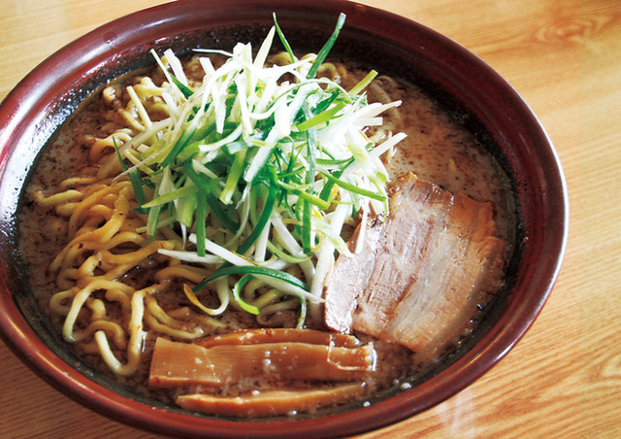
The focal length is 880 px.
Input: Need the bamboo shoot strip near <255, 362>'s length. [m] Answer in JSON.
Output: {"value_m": 0.073}
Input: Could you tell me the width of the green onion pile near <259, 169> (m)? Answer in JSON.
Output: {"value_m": 0.096}
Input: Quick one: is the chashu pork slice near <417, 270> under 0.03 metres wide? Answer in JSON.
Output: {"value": false}
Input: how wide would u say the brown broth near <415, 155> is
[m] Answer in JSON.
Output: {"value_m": 0.190}
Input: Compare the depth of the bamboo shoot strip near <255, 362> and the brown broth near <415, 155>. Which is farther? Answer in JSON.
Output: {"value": "brown broth"}
